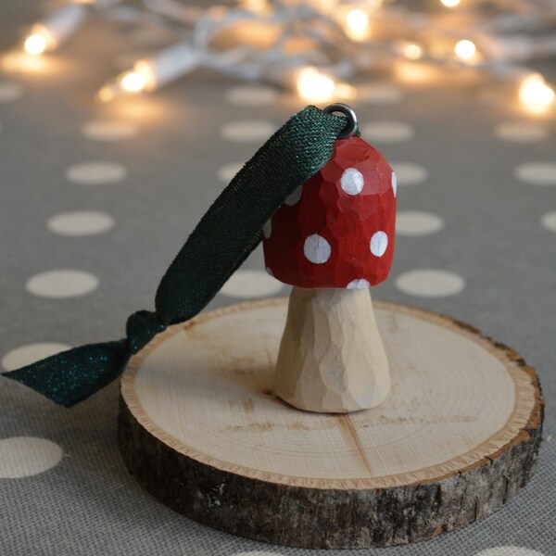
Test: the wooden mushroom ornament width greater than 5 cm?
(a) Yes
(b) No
(b) No
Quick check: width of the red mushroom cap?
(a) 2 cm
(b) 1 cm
(a) 2 cm
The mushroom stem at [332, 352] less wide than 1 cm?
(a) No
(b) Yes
(a) No
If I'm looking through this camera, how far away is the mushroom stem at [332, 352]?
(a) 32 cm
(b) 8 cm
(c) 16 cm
(a) 32 cm
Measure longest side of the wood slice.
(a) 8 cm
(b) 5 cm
(a) 8 cm
